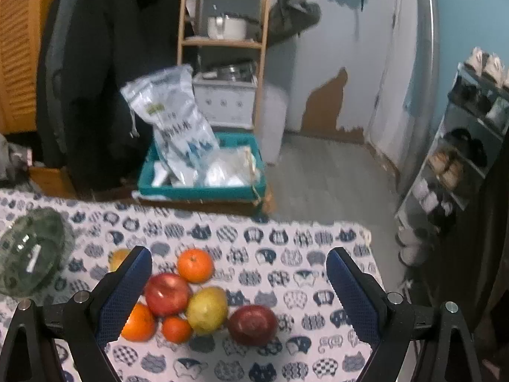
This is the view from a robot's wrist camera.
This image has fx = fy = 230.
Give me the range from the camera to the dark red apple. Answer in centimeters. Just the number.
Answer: 27.5
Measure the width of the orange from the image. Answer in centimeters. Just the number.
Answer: 6.3
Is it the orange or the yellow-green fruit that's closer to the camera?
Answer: yellow-green fruit
